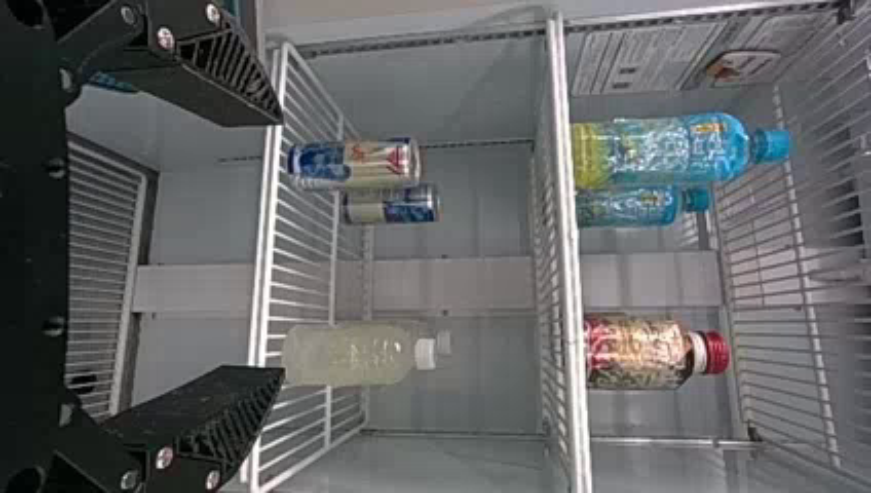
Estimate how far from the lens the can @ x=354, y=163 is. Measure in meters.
0.453 meters.

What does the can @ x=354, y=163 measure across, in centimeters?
4.6 centimeters.

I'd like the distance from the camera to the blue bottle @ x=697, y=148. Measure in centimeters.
40.0 centimeters.

